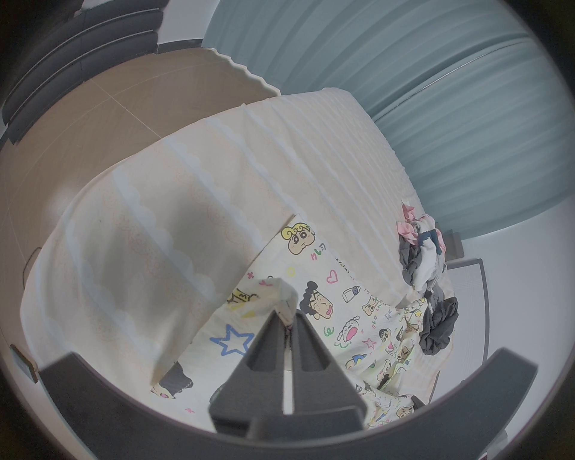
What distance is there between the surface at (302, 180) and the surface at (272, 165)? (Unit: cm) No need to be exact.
6cm
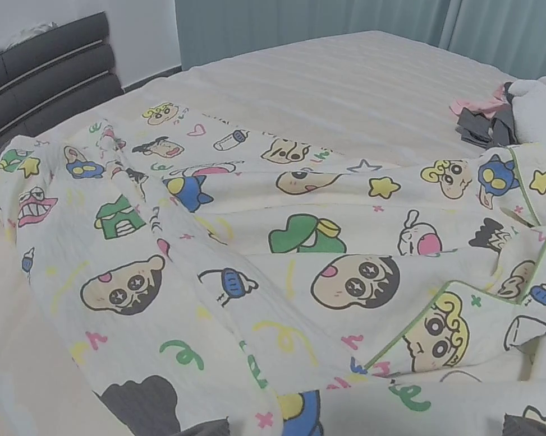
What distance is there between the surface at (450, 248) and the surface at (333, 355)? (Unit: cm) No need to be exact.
13cm
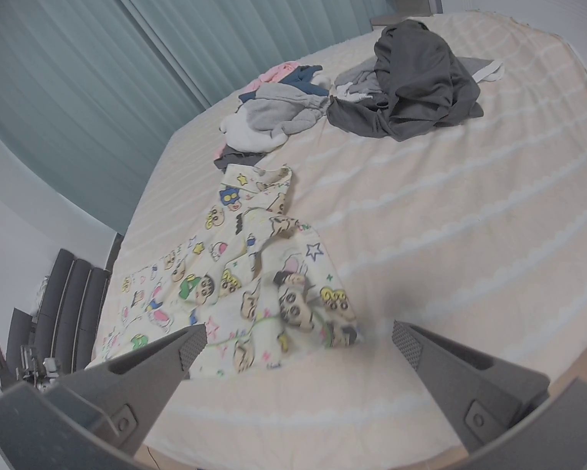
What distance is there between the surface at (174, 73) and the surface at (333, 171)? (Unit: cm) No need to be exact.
139cm
